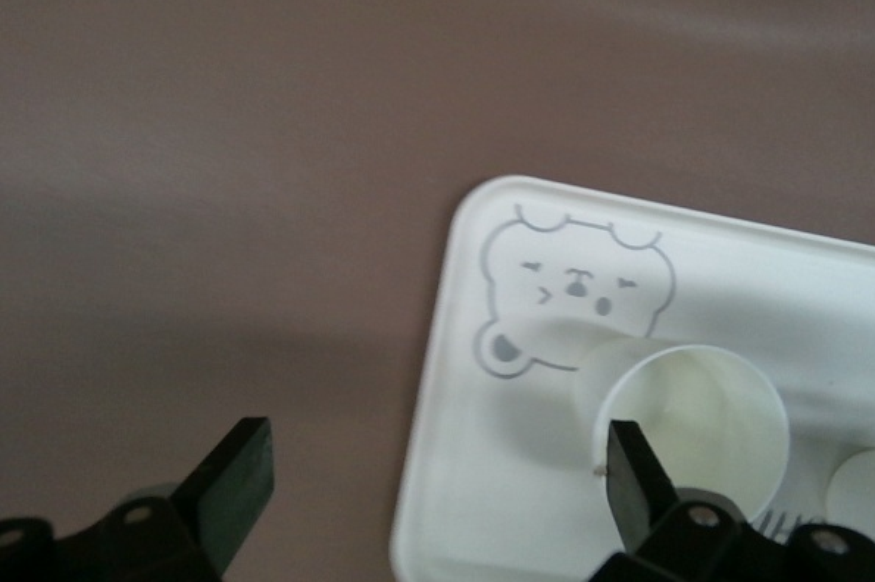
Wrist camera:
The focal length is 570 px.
the cream tray at x=486, y=465 from fingertips, gripper axes (millimeters; count right and down and forward as positive): 16, 67, 122
remaining stroke from fingertips to the white cup at x=693, y=429 (millimeters): 129
TCP lateral offset to the white cup at x=693, y=429 (millimeters; positive means right): 124
